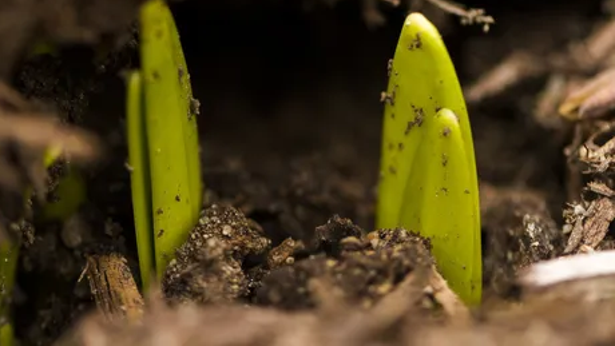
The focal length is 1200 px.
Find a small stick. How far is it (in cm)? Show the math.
Position in the image: (114, 287)
Edge pixels: (96, 255), (133, 319)
Size in pixels = √((133 - 96)² + (319 - 255)²) = 74 px
Physical size ≈ 1.0 cm
Distance from the camera = focal length · physical size / size in pixels = 1200 · 1.0 / 74 = 16.2 cm
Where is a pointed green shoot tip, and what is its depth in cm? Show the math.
Position in the image: (416, 123)
Edge pixels: (416, 14), (437, 262)
Size in pixels = √((437 - 416)² + (262 - 14)²) = 249 px
Physical size ≈ 3.4 cm
Distance from the camera = focal length · physical size / size in pixels = 1200 · 3.4 / 249 = 16.4 cm
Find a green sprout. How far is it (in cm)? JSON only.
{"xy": [161, 144], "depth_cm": 16.1}
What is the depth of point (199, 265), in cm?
15.8
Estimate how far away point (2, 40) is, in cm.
13.5
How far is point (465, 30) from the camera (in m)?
0.246
